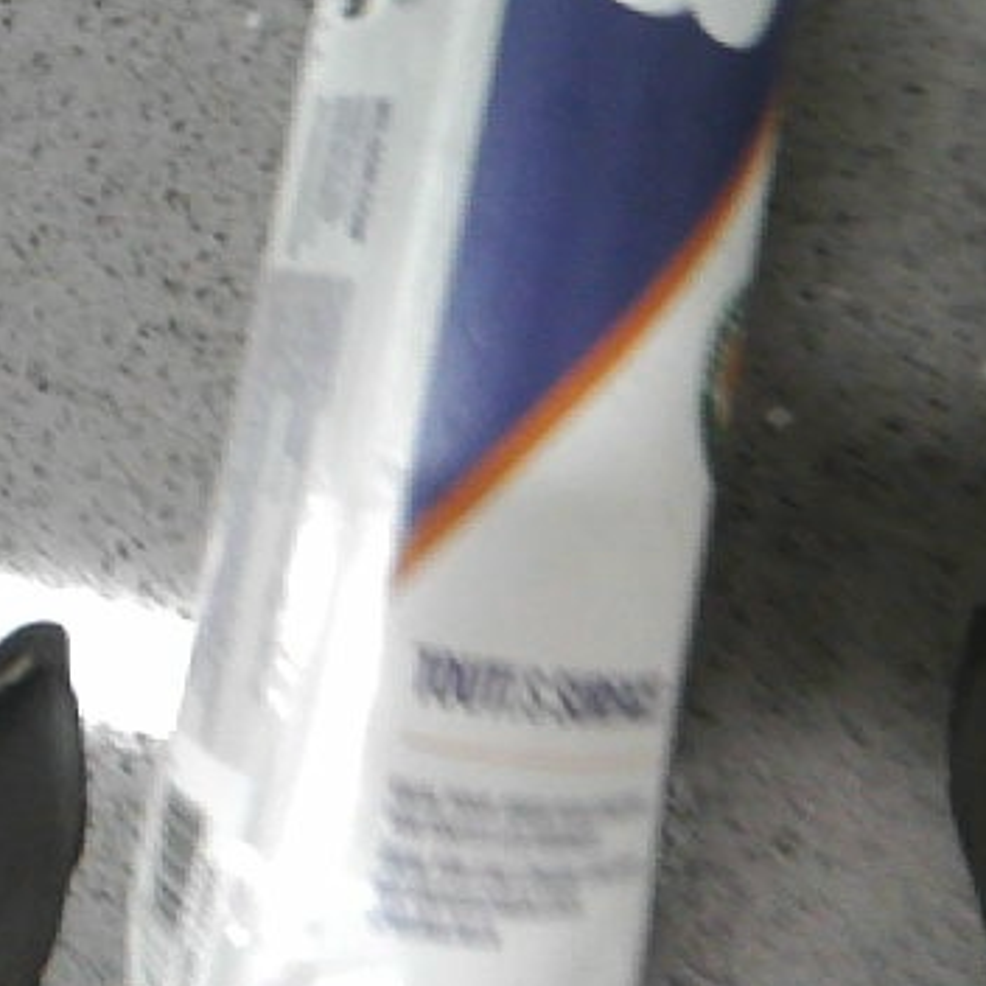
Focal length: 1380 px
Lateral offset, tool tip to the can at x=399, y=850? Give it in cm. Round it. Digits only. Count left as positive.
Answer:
+2
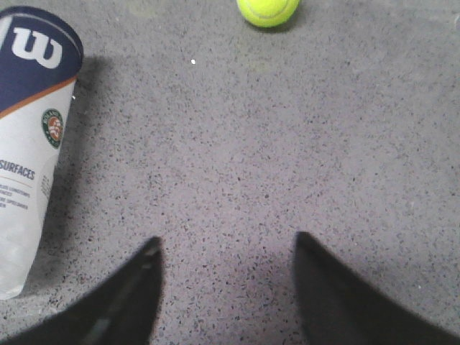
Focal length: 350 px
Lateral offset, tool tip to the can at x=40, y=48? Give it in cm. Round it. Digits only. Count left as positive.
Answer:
+15
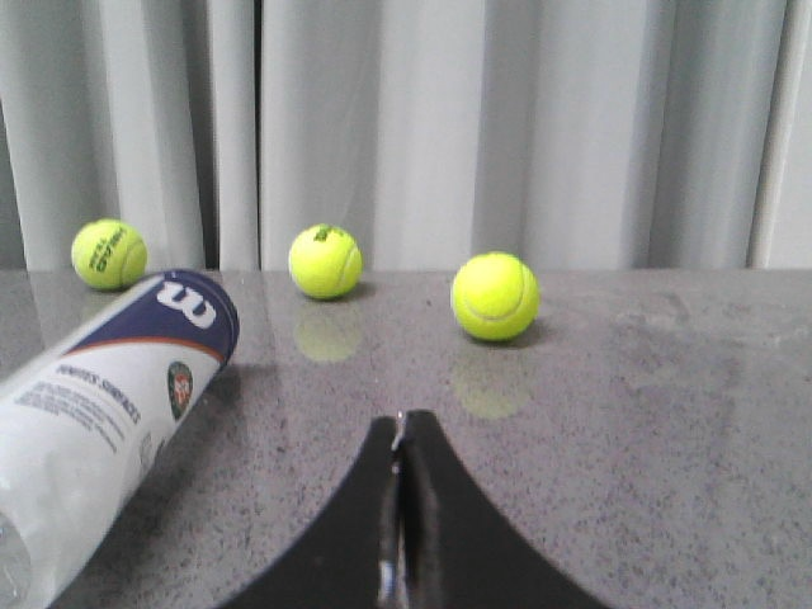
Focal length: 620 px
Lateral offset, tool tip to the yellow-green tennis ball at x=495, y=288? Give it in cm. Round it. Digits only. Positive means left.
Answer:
-6
